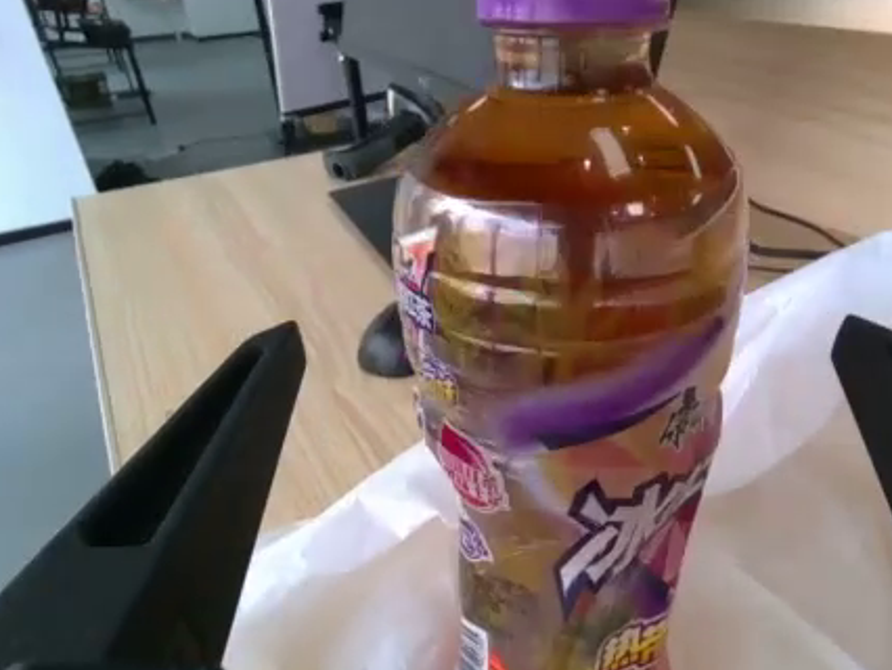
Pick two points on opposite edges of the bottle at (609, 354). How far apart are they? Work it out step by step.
Physical span ≈ 5.2 cm
Opposite edges: (411, 354), (731, 354)
Span in the image = 731 − 411 = 320 px
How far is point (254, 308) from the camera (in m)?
0.458
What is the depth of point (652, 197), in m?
0.095
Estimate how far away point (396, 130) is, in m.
0.705
